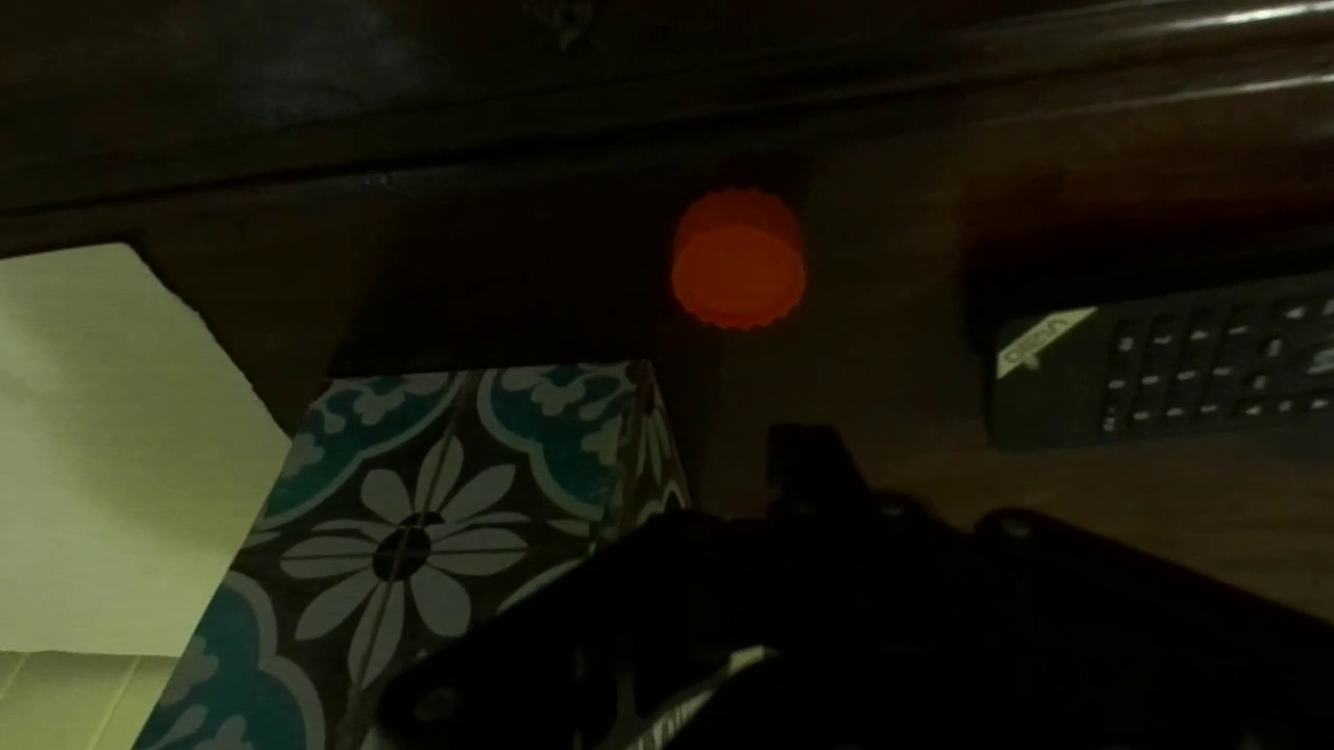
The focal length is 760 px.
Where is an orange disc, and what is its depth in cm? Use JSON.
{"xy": [738, 267], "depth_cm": 18.1}
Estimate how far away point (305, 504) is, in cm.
21.5
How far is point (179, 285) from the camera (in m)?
0.230
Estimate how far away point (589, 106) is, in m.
0.175
